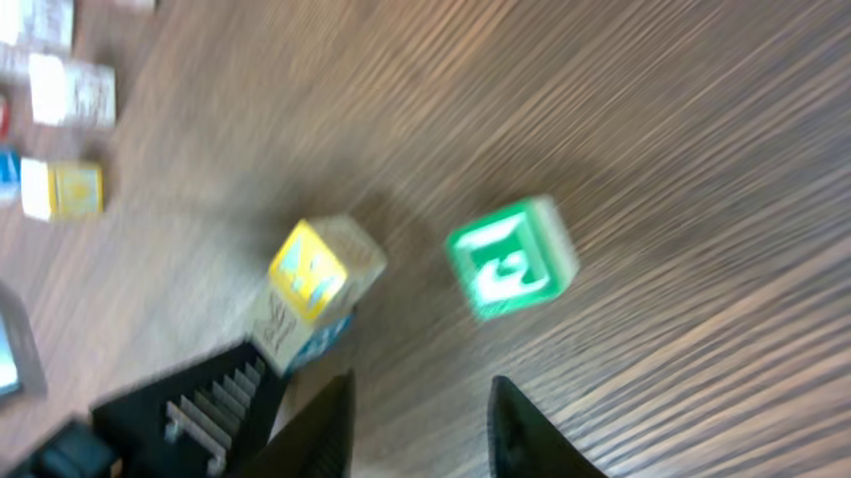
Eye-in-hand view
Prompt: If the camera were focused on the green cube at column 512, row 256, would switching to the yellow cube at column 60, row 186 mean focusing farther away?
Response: Yes

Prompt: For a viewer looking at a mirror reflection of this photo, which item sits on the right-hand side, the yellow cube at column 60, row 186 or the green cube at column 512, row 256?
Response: The yellow cube

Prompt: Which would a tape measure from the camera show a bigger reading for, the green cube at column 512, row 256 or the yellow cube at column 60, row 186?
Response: The yellow cube

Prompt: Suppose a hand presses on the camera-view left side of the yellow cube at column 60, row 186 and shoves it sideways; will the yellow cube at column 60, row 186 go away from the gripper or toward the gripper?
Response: Toward the gripper

